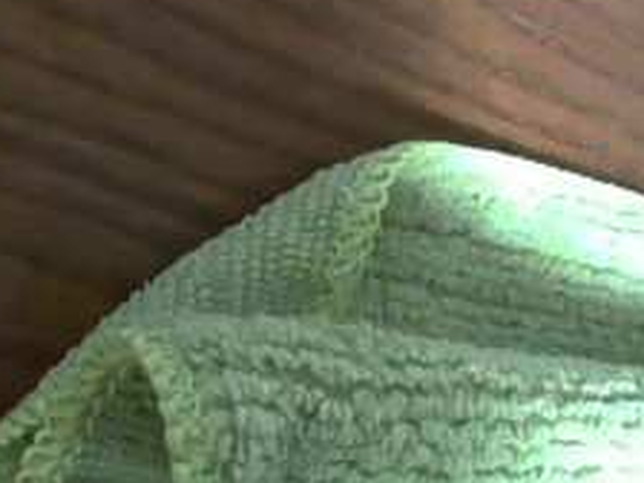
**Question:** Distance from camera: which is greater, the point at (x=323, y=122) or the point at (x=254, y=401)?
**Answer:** The point at (x=323, y=122).

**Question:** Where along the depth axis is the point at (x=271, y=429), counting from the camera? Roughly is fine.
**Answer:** 94 mm.

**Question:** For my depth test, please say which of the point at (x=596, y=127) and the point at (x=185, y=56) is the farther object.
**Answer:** The point at (x=596, y=127).

